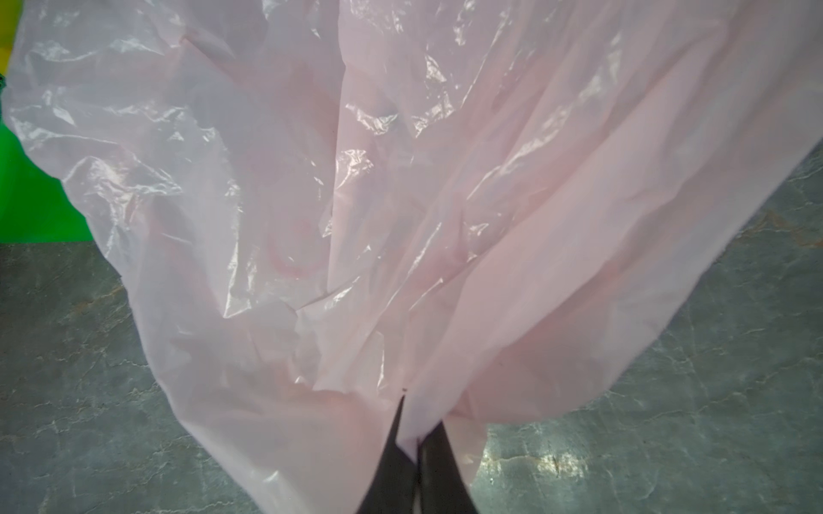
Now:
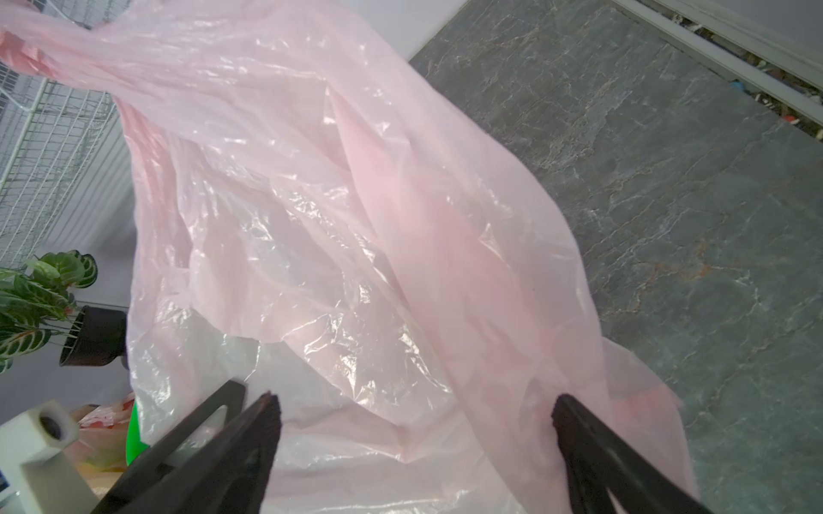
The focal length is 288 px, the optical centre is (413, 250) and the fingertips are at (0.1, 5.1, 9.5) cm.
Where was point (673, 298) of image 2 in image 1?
[768, 261]
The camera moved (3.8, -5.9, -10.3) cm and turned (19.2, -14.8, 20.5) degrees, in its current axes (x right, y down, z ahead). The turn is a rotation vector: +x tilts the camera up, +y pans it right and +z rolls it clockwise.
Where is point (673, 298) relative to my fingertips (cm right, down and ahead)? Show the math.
In image 1: (768, 261)
Lens distortion: small
With the camera's turn undone = (768, 261) rotated by (-19.2, 14.8, -20.5) degrees = (1029, 179)
Parallax in x = 1029 − 673 = 356 px
Pixels from centre = 1029 − 413 = 616 px
Depth = (focal length × move right − pixels from centre × move ahead) / parallax = (288 × 3.8 − 616 × (-10.3)) / 356 = (1094.4 − (-6344.8)) / 356 = 7439.2 / 356 = 20.9 cm
Right of the camera ≈ 18.9 cm
Down from the camera ≈ 3.3 cm
Offset = (right, down, depth) − fingertips = (18.9, 3.3, 20.9) − (0.1, 5.1, 9.5) = (18.8, -1.8, 11.4) cm
Would closing now pinch that exact spot? no
